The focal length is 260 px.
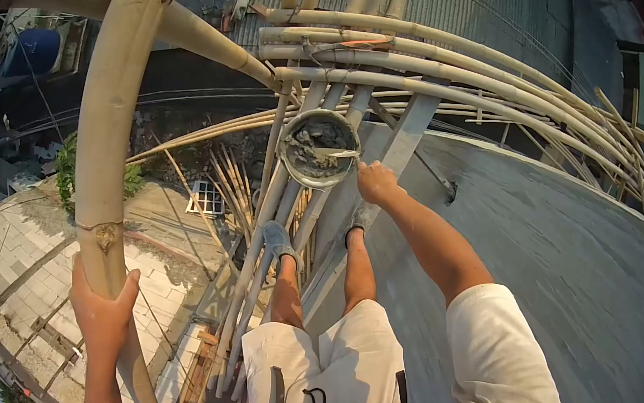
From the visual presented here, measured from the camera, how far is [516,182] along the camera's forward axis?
78.7 centimetres

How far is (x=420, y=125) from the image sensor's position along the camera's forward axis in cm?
102.2

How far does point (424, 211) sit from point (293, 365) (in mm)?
493

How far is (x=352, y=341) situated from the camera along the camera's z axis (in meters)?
0.612

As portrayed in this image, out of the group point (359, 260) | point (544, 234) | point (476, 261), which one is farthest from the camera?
point (359, 260)

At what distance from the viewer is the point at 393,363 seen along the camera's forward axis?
21.42 inches

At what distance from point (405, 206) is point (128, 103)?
16.49 inches

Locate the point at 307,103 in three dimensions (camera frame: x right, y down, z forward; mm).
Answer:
(-55, -383, 966)

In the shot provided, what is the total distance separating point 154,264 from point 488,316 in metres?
4.000

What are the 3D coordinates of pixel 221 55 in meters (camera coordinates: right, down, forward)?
(-0.192, -0.295, 0.430)

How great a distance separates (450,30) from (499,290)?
5.253 metres

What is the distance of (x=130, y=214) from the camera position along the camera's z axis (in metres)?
3.945

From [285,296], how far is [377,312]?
34.7cm

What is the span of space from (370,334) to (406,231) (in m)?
0.362

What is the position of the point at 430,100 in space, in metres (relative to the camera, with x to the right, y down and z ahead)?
(0.455, -0.433, 0.972)

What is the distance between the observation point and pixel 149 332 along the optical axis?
2127mm

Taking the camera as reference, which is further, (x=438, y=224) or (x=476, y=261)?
(x=438, y=224)

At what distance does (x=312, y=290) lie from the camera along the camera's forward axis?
4.233ft

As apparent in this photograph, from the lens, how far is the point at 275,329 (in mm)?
682

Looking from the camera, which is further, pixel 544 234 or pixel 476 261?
pixel 544 234

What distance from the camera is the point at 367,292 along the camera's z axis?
31.96 inches

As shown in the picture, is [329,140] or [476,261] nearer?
[476,261]

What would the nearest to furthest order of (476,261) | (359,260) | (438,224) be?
(476,261)
(438,224)
(359,260)
